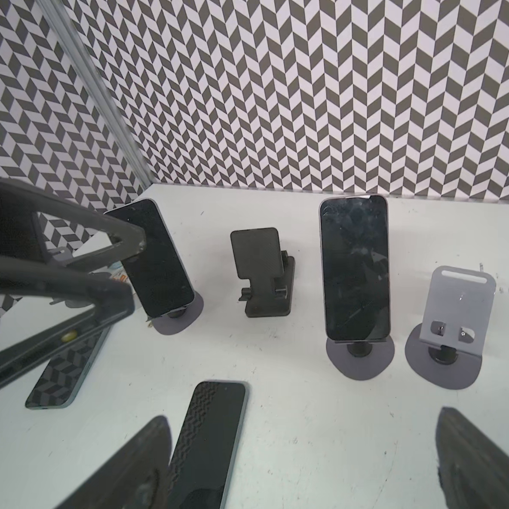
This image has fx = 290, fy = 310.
If the phone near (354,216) were slid straight up to the top edge of the photo, would it still be in the left half? Format: JSON

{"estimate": "no"}

Dragging the phone to the left in the image: away from the centre or toward the centre? Format: JSON

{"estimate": "toward the centre"}

